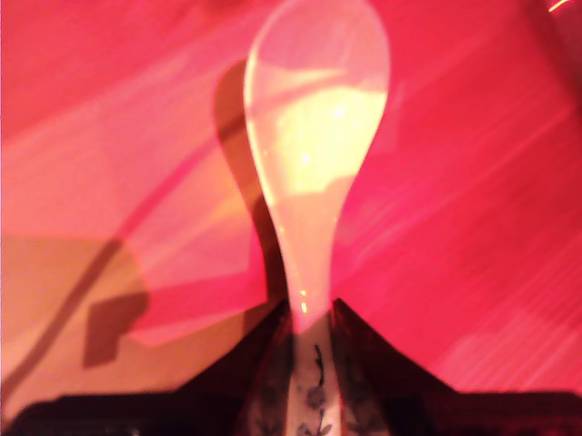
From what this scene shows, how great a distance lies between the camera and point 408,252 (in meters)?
0.162

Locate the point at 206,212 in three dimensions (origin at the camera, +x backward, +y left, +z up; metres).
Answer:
(-0.139, 0.032, 0.005)

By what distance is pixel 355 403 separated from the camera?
3.89 inches

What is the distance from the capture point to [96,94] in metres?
0.130

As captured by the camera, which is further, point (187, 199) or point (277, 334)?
point (187, 199)

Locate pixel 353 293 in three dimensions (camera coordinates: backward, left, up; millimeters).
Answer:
(-155, -19, -25)

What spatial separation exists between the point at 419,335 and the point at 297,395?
61 millimetres

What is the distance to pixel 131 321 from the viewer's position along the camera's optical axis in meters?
0.132

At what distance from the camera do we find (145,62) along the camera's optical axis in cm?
13.4

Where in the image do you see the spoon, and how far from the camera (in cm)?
[318, 119], 13.8 cm

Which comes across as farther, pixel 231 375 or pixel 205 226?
pixel 205 226

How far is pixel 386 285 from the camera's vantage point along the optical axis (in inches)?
6.24

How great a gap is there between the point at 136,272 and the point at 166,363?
3.1cm

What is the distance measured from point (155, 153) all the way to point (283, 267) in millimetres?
58

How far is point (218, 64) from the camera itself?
0.141 m

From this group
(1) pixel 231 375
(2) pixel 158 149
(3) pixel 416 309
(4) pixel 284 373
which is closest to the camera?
(1) pixel 231 375

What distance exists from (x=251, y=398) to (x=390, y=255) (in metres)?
0.094

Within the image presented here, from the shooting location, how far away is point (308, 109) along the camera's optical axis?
0.452 feet
